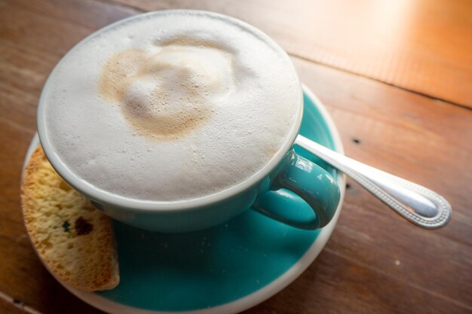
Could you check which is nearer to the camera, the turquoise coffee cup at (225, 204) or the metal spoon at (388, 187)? Going with the turquoise coffee cup.
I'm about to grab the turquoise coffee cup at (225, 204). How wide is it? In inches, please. About 4.6in.
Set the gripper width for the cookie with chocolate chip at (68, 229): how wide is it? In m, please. I'd put it at 0.033m.
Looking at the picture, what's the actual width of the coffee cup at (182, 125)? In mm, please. 90mm or so.
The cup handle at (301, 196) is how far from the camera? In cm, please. I'd estimate 26.8cm.
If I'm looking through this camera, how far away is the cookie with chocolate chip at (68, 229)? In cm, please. 29.3cm or so.
